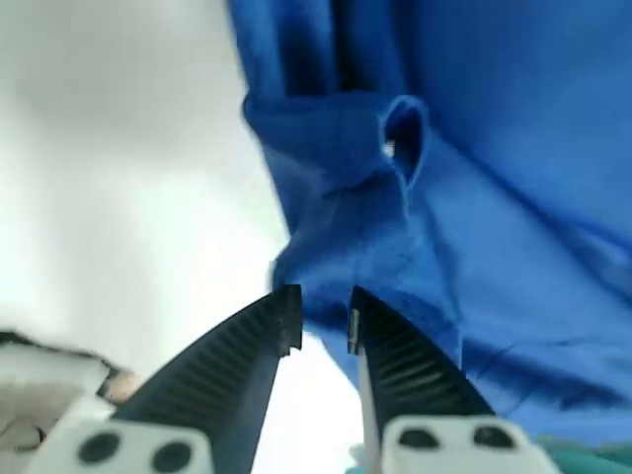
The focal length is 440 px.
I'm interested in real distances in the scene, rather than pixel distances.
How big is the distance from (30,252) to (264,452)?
0.492ft

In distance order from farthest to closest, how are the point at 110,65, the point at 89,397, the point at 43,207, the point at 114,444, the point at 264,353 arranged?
the point at 89,397 → the point at 43,207 → the point at 110,65 → the point at 264,353 → the point at 114,444

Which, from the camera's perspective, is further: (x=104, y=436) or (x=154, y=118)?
(x=154, y=118)

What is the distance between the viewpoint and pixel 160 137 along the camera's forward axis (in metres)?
0.15

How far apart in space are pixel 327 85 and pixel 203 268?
0.09 meters

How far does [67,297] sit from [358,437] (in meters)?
0.15

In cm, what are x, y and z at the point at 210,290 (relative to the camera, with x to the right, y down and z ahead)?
(-4.8, 2.2, 18.4)

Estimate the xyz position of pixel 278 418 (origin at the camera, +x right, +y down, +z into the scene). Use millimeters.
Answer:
(-23, 90, 221)

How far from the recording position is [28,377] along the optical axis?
0.21 m

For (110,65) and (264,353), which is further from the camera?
(110,65)

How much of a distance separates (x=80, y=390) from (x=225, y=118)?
15.1cm

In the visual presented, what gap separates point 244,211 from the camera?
0.16 metres

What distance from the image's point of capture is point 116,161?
0.16m

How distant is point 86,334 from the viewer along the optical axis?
20.6cm

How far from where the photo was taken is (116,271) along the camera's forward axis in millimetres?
184

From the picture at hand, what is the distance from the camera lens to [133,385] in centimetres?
22.2

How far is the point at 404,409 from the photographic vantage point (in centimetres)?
8.4

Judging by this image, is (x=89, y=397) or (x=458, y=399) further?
(x=89, y=397)

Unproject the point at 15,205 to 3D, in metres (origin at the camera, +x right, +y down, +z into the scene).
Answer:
(-0.121, -0.012, 0.173)

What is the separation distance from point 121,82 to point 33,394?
16.0 cm

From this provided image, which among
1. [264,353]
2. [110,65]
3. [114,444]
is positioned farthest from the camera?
[110,65]

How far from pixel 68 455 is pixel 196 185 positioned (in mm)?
104

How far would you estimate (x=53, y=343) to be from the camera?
212 millimetres
